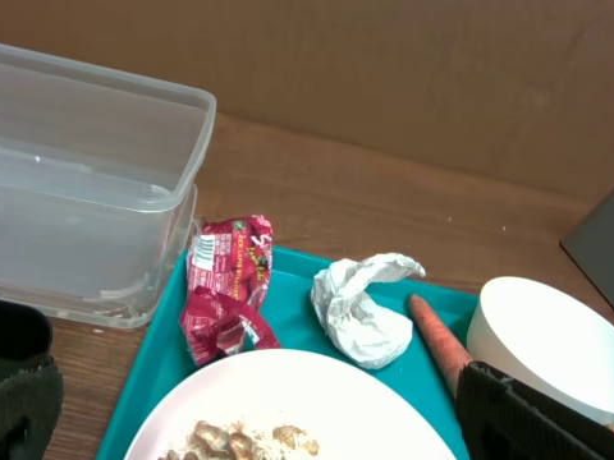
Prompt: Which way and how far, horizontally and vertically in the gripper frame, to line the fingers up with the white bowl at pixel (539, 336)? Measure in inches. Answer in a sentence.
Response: It's 8.5 in right and 5.6 in down in the gripper's frame.

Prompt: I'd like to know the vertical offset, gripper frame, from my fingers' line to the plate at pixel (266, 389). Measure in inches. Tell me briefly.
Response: Looks like 4.8 in down.

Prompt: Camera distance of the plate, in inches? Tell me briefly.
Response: About 9.8 in from the camera.

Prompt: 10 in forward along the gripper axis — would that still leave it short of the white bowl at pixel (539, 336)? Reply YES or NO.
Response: NO.

